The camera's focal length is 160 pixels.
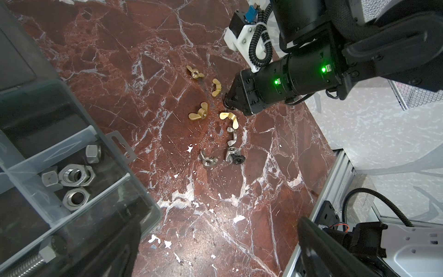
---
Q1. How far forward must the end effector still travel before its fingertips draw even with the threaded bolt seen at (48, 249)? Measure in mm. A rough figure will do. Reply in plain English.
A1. In the pointing direction, the distance still to close between the jaws and the threaded bolt seen at (48, 249) is 36 millimeters.

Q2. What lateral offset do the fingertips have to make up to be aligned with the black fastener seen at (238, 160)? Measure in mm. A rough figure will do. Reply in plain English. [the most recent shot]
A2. To line the gripper up with the black fastener seen at (238, 160), it needs to move 41 millimeters to the right.

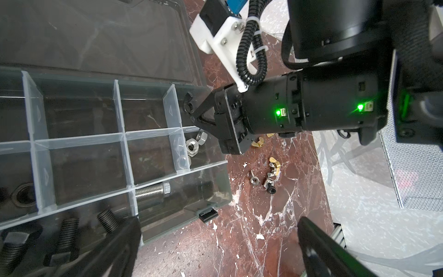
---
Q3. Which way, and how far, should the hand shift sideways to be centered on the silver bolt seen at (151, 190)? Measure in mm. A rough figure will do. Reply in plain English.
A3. The arm's lateral step to align the jaws with the silver bolt seen at (151, 190) is 99 millimeters to the left.

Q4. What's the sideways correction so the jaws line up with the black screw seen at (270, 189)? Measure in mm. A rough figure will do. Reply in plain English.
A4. I need to move sideways to line up with the black screw seen at (270, 189), and the move is 134 millimeters to the right.

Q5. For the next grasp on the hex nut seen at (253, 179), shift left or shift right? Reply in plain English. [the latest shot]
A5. Horizontally, the hex nut seen at (253, 179) is offset from the gripper to the right.

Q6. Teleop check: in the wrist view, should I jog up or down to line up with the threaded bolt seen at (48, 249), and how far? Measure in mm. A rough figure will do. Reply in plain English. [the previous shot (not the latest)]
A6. For the arm to point straight at the threaded bolt seen at (48, 249), its up/down shift in the gripper's own frame is 81 millimeters down.

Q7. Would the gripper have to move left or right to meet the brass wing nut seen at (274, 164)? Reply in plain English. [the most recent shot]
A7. With the gripper as reference, the brass wing nut seen at (274, 164) sits to the right.

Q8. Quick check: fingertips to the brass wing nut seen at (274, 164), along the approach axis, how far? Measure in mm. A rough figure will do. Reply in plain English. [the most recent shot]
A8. Along the gripper's pointing direction, the brass wing nut seen at (274, 164) lies ahead of the fingertips by 289 millimeters.

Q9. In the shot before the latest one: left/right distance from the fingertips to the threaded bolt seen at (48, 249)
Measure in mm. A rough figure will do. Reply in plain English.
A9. Seen from the wrist camera, the threaded bolt seen at (48, 249) is offset from the fingertips by 177 millimeters to the left.

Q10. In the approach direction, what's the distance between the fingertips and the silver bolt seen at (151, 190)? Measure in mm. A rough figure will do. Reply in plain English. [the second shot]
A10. The approach depth from the fingertips to the silver bolt seen at (151, 190) is about 111 millimeters.

